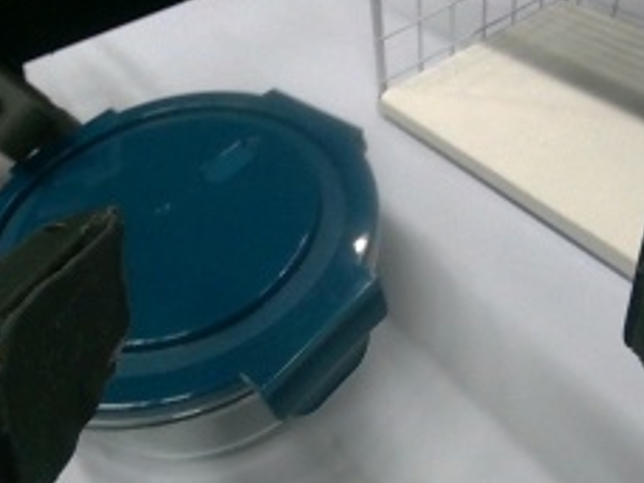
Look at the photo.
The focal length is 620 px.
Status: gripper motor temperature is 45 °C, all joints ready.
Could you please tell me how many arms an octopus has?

An octopus has eight arms.

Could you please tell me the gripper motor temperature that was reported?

45 °C

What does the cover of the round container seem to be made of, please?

Smooth plastic

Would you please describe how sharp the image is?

The image is rather soft and slightly blurry, with little fine detail.

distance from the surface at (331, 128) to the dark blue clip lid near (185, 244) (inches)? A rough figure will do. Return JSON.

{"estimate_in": 3}

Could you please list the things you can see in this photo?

There is a round container with a blue clip-on lid, a wire grid structure with a cream-coloured base, a white surface and dark gripper parts at the edges.

